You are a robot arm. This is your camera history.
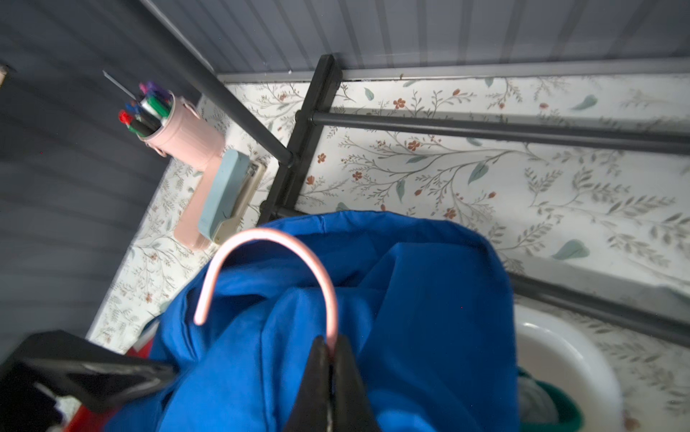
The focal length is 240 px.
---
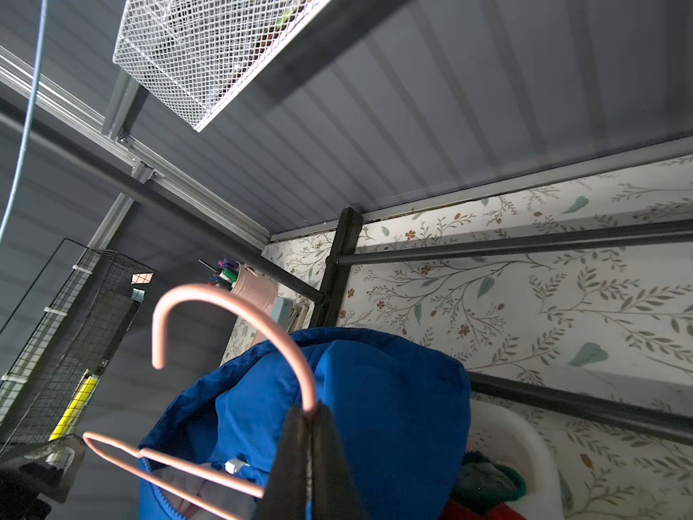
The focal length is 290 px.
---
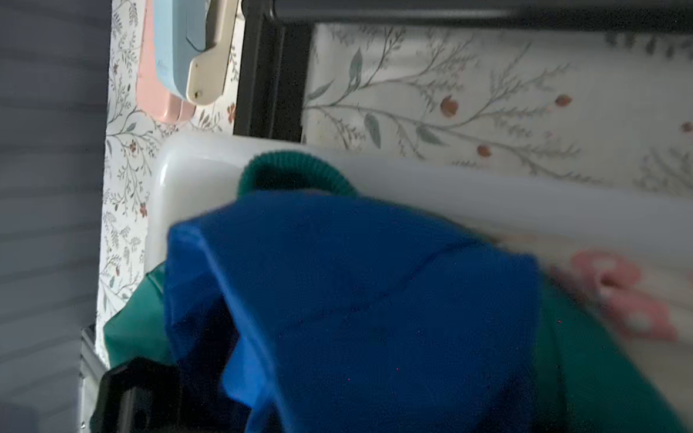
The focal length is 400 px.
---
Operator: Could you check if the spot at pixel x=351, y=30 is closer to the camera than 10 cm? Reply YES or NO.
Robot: NO.
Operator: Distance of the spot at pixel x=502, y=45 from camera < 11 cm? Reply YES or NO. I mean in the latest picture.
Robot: NO.
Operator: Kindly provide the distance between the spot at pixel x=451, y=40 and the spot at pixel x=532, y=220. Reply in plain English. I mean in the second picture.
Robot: Going straight from the spot at pixel x=451, y=40 to the spot at pixel x=532, y=220 covers 23.0 cm.
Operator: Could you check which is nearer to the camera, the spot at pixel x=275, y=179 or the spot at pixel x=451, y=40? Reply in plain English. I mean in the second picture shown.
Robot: Of the spot at pixel x=275, y=179 and the spot at pixel x=451, y=40, the one in front from the camera's view is the spot at pixel x=451, y=40.
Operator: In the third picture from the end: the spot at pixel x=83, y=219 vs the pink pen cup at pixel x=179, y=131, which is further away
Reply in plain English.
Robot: Between the spot at pixel x=83, y=219 and the pink pen cup at pixel x=179, y=131, the object deeper in the scene is the spot at pixel x=83, y=219.
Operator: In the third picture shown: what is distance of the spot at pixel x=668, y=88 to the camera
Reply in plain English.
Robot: The spot at pixel x=668, y=88 has a depth from the camera of 15.9 cm.
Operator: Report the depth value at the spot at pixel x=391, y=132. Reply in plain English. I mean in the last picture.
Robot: The camera is separated from the spot at pixel x=391, y=132 by 24.9 cm.
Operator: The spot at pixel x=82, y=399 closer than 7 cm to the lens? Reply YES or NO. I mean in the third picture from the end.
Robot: NO.
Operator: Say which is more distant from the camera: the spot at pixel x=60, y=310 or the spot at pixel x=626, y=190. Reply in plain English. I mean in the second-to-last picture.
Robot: Between the spot at pixel x=60, y=310 and the spot at pixel x=626, y=190, the object deeper in the scene is the spot at pixel x=60, y=310.
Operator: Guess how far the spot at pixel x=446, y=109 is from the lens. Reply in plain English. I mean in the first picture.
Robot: Measured from the camera, the spot at pixel x=446, y=109 is 34.8 cm away.
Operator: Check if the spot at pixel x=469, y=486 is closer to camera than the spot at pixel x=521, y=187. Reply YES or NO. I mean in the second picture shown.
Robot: YES.
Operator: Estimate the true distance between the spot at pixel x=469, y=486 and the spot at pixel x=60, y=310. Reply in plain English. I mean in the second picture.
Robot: The estimated distance from the spot at pixel x=60, y=310 to the spot at pixel x=469, y=486 is 73.8 cm.
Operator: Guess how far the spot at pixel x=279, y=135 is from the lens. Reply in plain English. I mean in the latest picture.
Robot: The distance between the camera and the spot at pixel x=279, y=135 comes out to 28.9 cm.
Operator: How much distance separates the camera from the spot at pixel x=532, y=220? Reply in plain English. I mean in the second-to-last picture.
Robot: From where the picture was taken, the spot at pixel x=532, y=220 is about 41.0 cm away.
